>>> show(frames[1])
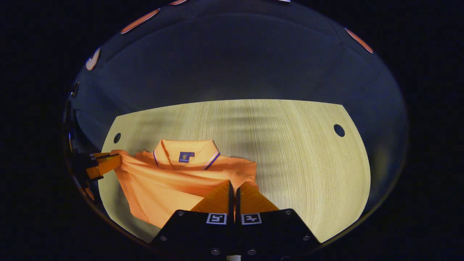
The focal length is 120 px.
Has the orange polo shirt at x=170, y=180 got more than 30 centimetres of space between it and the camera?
No.
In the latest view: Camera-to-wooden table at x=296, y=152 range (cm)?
25.1 centimetres.
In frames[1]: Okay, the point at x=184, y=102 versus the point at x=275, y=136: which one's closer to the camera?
The point at x=275, y=136.
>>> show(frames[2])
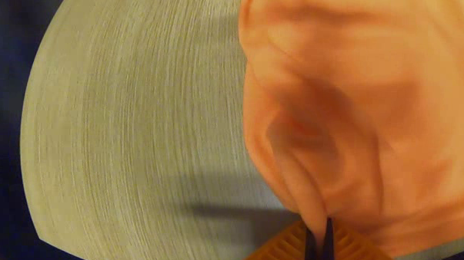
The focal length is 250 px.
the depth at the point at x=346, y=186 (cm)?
12.5 centimetres.
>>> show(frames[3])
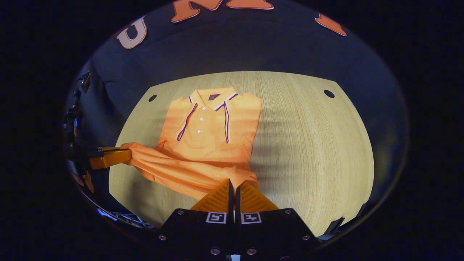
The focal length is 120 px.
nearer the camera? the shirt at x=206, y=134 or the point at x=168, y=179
The point at x=168, y=179.
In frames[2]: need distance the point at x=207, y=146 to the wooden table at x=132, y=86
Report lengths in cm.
9.0 centimetres.
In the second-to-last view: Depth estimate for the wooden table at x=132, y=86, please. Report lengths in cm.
19.0 centimetres.
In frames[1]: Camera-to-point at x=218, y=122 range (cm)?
31.6 centimetres.
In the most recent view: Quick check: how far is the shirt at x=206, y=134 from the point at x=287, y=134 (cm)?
21.4 centimetres.
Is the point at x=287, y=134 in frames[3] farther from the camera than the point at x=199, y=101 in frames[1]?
No.
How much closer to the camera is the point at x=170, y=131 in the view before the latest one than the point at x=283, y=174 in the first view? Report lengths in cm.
5.2 centimetres.
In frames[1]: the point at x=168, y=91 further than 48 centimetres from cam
No.
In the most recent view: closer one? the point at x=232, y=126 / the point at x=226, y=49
The point at x=232, y=126.
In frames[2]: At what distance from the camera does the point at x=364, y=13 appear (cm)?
13.7 centimetres.
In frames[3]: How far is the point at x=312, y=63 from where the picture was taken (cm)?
33.9 centimetres.
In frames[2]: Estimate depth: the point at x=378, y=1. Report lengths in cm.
13.5 centimetres.
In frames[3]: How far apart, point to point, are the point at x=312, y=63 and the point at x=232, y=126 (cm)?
49.7 centimetres.
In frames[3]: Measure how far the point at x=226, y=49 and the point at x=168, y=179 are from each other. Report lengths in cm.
52.4 centimetres.
